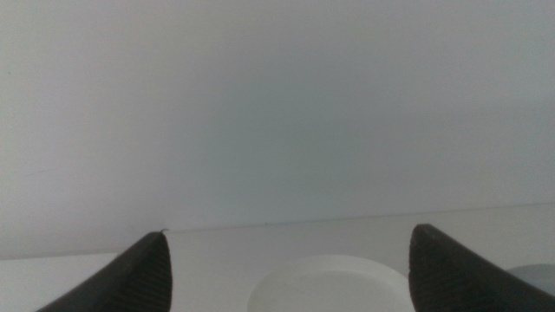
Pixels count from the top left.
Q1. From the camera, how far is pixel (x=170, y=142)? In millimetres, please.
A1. 621 mm.

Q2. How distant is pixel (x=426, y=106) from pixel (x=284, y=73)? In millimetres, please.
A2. 228 mm.

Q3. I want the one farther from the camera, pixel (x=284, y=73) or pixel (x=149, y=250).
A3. Pixel (x=284, y=73).

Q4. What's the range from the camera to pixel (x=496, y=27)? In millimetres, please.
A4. 582 mm.

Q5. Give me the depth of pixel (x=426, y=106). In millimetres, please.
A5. 615 mm.

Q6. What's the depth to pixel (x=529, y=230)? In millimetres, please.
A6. 572 mm.

